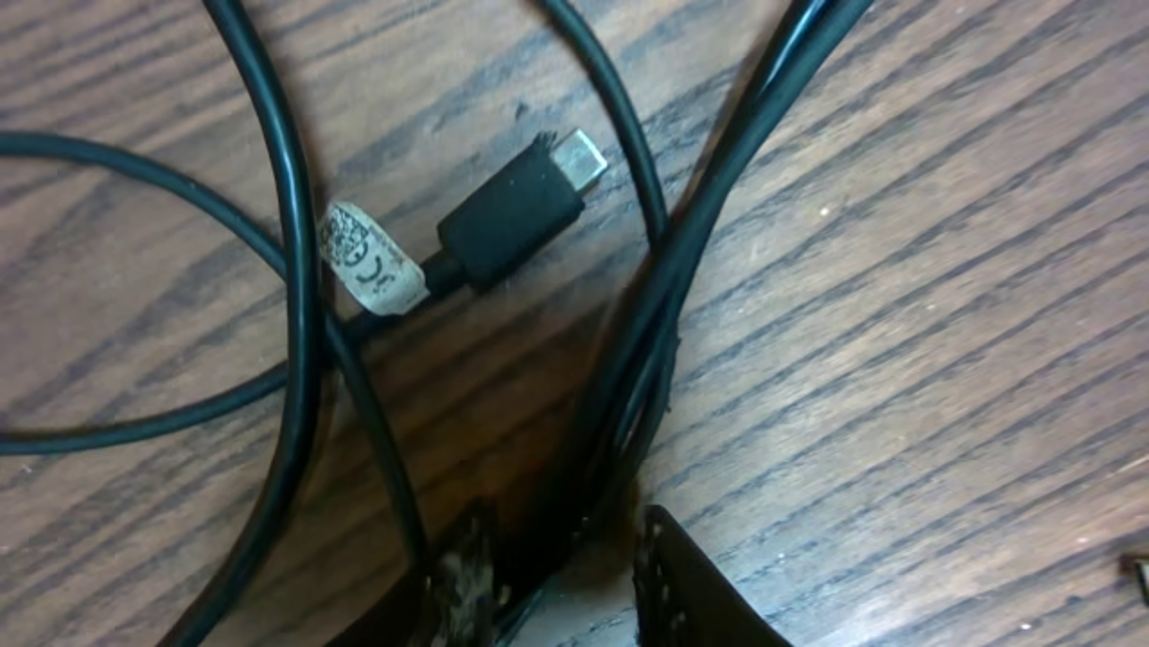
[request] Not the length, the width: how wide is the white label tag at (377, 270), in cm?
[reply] roughly 1.0 centimeters
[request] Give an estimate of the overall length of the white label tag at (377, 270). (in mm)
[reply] Around 20 millimeters, longest side.
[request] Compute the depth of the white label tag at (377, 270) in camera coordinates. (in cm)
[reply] 9.5 centimeters.
